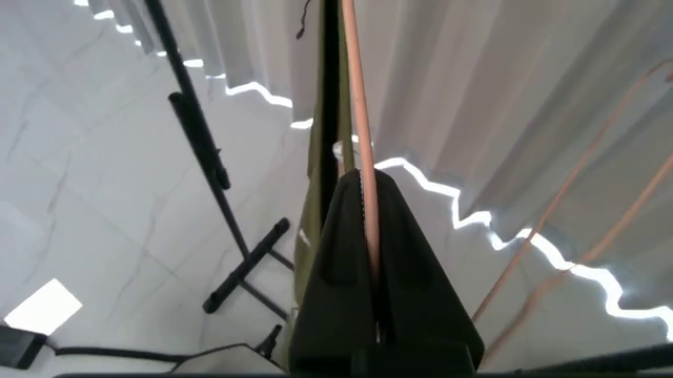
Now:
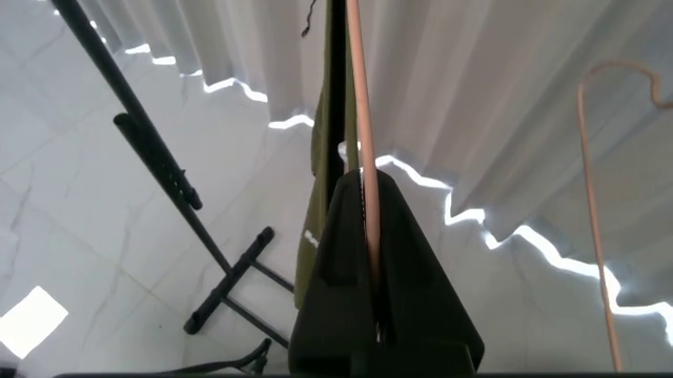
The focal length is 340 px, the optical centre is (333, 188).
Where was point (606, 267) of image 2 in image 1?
[606, 270]
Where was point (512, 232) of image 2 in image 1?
[516, 234]
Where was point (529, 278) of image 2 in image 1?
[532, 280]
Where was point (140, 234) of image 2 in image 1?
[165, 220]
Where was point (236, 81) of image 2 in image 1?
[256, 85]
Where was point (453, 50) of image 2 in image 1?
[465, 58]
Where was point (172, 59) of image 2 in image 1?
[200, 62]
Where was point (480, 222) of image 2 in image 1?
[486, 224]
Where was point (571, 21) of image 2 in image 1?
[572, 32]
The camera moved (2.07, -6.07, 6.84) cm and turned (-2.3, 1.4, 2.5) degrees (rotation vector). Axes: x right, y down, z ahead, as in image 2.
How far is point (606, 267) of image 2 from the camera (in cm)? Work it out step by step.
Same point in image 1: (606, 270)
Lens distortion: too large to triangulate
Depth by eye: about 103.8 cm
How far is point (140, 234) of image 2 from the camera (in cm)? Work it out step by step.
Same point in image 1: (165, 220)
Lens distortion: small
Corrected for the turn = (165, 220) rotated by (2.3, -1.4, -2.5) degrees = (156, 214)
Disparity in y = 214 - 234 = -20 px
Pixels from centre = 214 - 188 = 26 px
Depth = (focal length * move down - pixels from centre * move ahead) / disparity = (340 * (-6.07) - 26 * 6.84) / (-20) = (-2063.8 - 177.84) / (-20) = -2241.64 / (-20) = 112.1 cm
